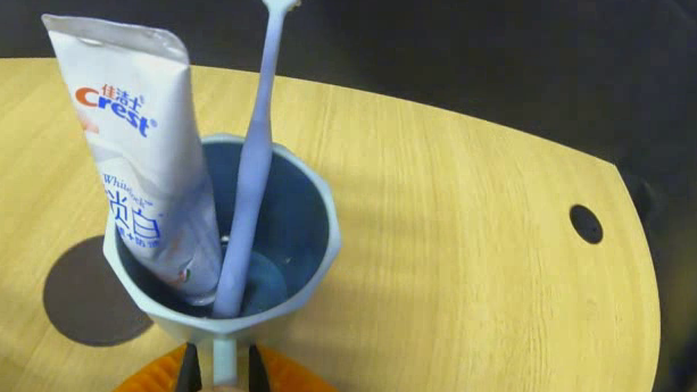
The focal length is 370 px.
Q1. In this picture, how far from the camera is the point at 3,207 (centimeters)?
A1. 20 centimeters

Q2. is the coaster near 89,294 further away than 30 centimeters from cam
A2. nope

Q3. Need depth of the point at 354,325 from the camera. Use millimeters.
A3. 216 millimeters

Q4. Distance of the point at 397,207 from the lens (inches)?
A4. 11 inches

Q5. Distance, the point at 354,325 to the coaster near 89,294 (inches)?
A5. 7 inches

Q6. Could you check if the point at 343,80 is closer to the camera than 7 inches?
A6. nope

